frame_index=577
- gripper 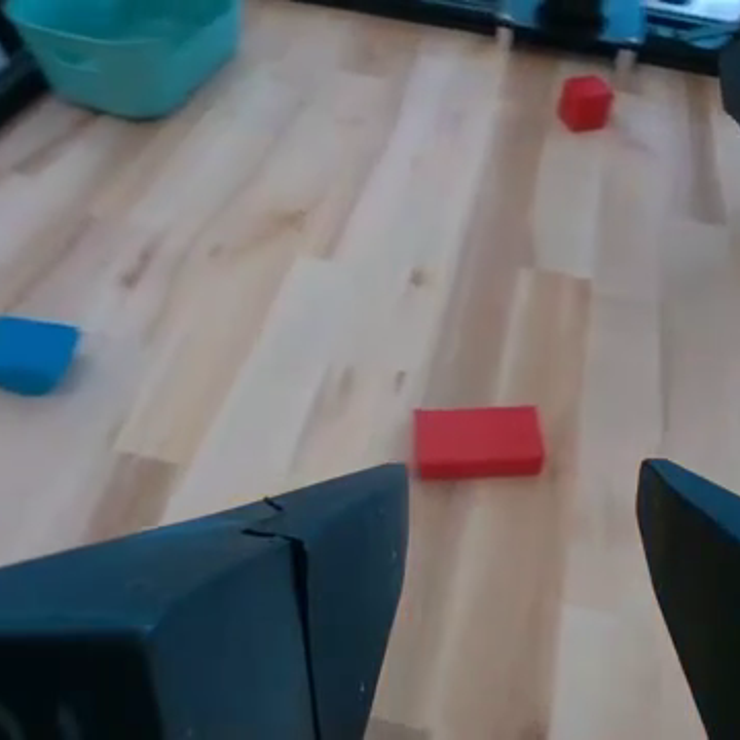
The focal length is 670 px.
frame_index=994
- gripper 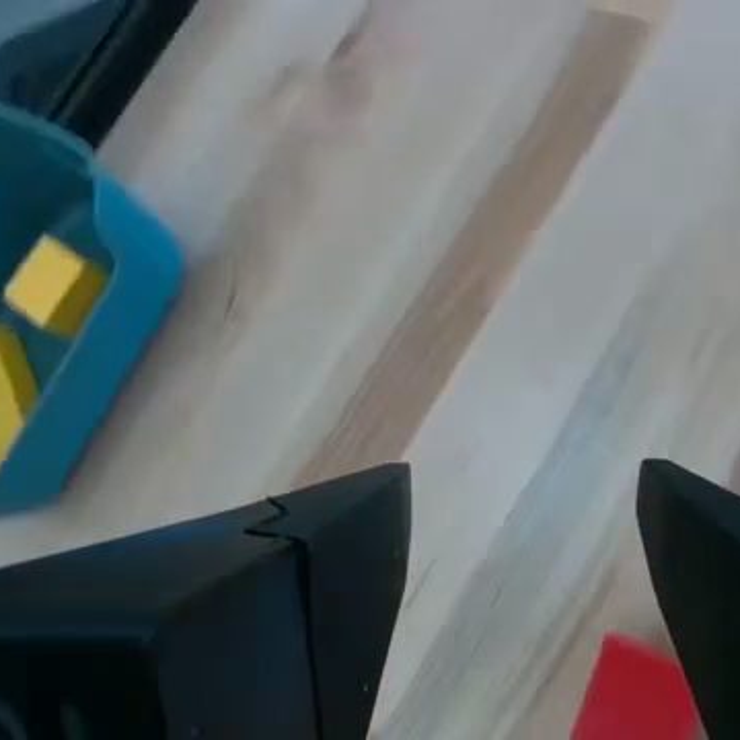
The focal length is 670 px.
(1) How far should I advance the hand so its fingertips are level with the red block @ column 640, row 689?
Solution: 5.2 cm.
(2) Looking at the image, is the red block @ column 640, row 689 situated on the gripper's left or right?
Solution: Right.
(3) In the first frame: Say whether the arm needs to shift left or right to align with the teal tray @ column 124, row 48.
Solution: Left.
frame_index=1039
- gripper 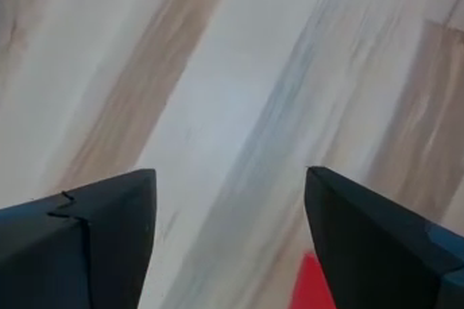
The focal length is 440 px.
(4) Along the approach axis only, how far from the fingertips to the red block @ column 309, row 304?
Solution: 5.1 cm.
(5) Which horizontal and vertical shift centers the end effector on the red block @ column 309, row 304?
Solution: 4.1 cm to the right, then 8.6 cm down.
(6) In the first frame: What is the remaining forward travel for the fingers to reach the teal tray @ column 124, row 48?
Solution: 36.9 cm.
